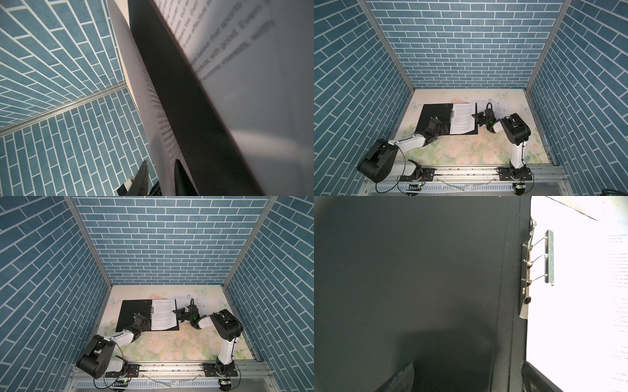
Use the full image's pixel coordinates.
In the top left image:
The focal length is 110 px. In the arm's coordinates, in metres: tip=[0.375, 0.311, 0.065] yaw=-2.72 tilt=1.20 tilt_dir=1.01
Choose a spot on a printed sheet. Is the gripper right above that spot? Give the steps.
Printed sheet: at (238, 50)
Where the gripper would land: (200, 141)
Gap right in the image ≈ -0.018 m (measured parallel to the ground, though from here the point appears right of the landing spot)
Gap up in the image ≈ 0.078 m
Image right, in the arm's axes = (cos(yaw), sin(yaw)) = (cos(-2.72), sin(-2.72)) = (-0.912, -0.409)
Image up, in the arm's axes = (-sin(yaw), cos(yaw)) = (0.409, -0.912)
Move = gap right · image right + gap up · image up = -0.018 · (-0.912, -0.409) + 0.078 · (0.409, -0.912) = (0.048, -0.064) m
New position = tip + move = (0.375, 0.311) + (0.048, -0.064) = (0.423, 0.247) m
Length of the move = √(0.048² + (-0.064)²) = 0.080 m
Lined up (within 0.02 m)? 0.080 ≥ 0.02, so no
